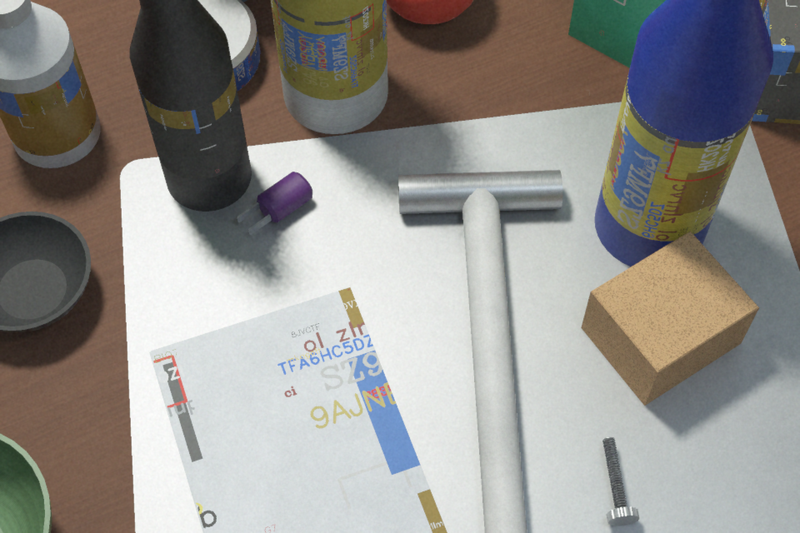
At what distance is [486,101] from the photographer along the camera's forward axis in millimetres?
938

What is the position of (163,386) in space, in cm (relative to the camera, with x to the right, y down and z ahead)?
(-14.8, 7.5, 81.4)

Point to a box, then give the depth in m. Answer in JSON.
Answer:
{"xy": [667, 317], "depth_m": 0.792}

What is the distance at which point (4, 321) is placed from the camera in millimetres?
839

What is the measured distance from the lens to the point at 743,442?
807 mm

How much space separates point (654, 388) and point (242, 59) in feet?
1.208

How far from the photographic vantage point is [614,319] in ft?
2.600

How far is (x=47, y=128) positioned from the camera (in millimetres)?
871

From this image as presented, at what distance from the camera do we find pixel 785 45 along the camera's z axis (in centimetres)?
86.1

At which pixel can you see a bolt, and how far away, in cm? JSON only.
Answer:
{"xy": [617, 489], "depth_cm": 77.8}

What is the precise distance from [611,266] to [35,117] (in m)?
0.396

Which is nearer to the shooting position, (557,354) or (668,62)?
(668,62)

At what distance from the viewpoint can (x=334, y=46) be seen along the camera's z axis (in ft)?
2.755

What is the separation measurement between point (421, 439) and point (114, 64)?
1.218 ft

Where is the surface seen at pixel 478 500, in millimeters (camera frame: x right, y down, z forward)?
(48, 142, 789)

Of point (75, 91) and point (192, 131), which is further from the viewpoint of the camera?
point (75, 91)

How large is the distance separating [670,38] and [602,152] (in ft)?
0.727

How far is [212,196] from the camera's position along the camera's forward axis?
876 millimetres

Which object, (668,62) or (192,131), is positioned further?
(192,131)
